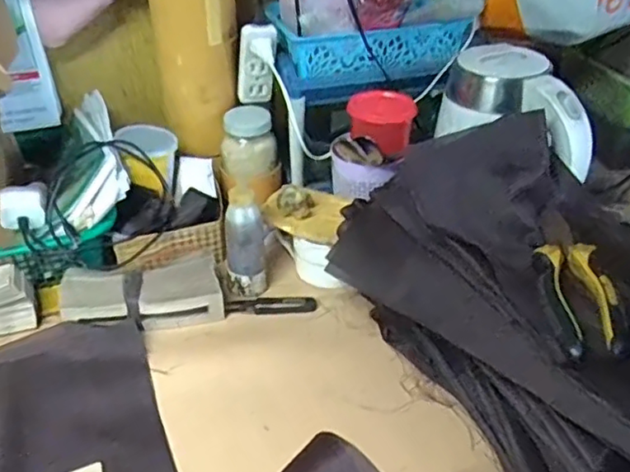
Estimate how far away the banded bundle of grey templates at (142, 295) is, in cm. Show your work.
Endpoints: (59, 305), (220, 286)
Actual span ~ 17.1 cm
Span in pixels = sqrt((220 - 59)**2 + (305 - 286)**2) = 162 px
Focal length ~ 620 px
Distance from the camera = focal length * actual span / span in pixels = 620 * 17.1 / 162 = 65.4 cm
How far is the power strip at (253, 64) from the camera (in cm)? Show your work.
Endpoints: (259, 25), (254, 104)
Actual span ~ 9.7 cm
Span in pixels = sqrt((259 - 254)**2 + (104 - 25)**2) = 79 px
Distance from the camera = focal length * actual span / span in pixels = 620 * 9.7 / 79 = 76.1 cm
